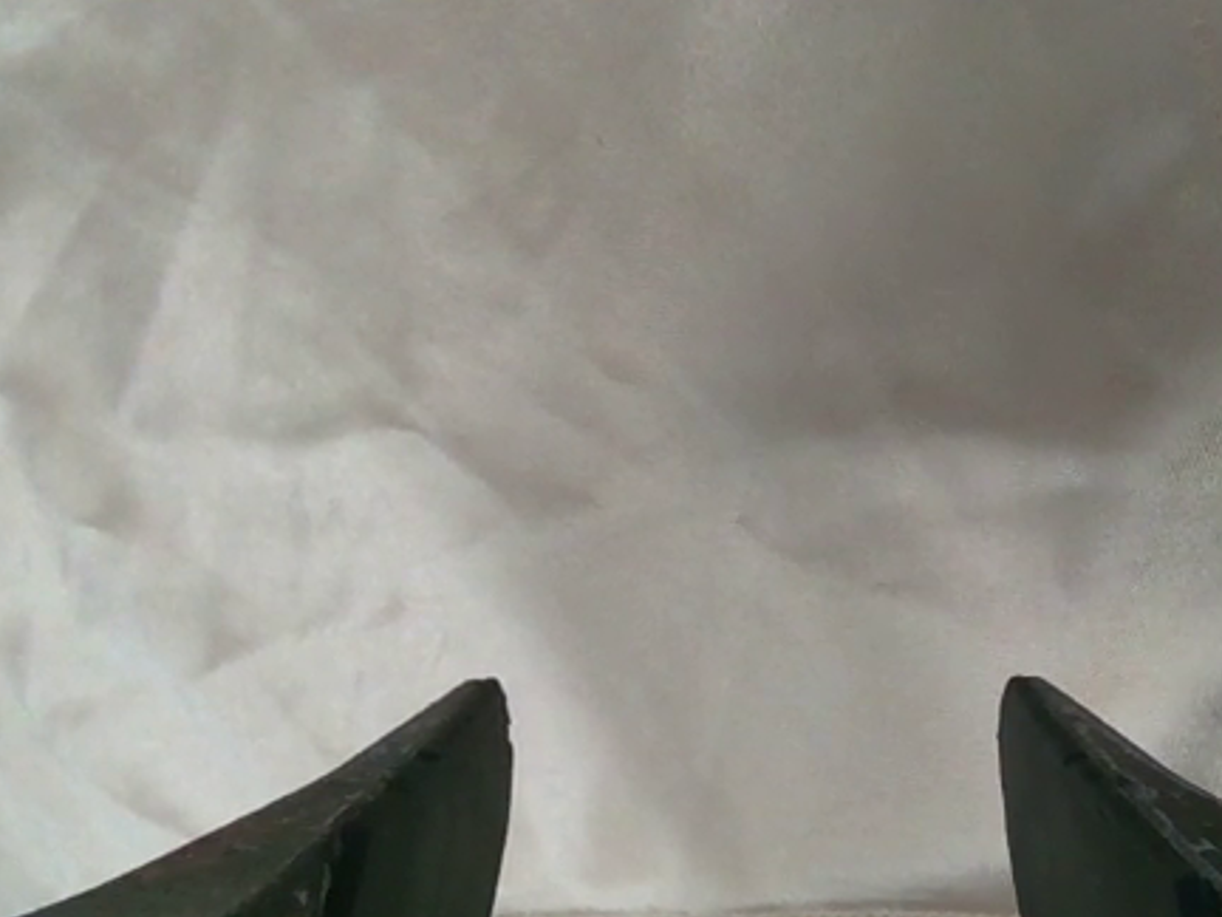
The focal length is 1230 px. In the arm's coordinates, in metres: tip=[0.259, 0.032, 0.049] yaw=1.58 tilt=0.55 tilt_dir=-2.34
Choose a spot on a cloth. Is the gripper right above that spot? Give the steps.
Cloth: at (349, 275)
Where the gripper would land: (861, 561)
Gap right in the image ≈ -0.086 m
Gap up in the image ≈ 0.033 m
Image right, in the arm's axes = (cos(yaw), sin(yaw)) = (cos(1.58), sin(1.58)) = (-0.009, 1.000)
Image up, in the arm's axes = (-sin(yaw), cos(yaw)) = (-1.000, -0.009)
Move = gap right × image right + gap up × image up = -0.086 × (-0.009, 1.000) + 0.033 × (-1.000, -0.009) = (-0.032, -0.086) m
New position = tip + move = (0.259, 0.032) + (-0.032, -0.086) = (0.227, -0.054) m
Length of the move = √((-0.032)² + (-0.086)²) = 0.092 m
Lined up (within 0.02 m)? 0.092 ≥ 0.02, so no
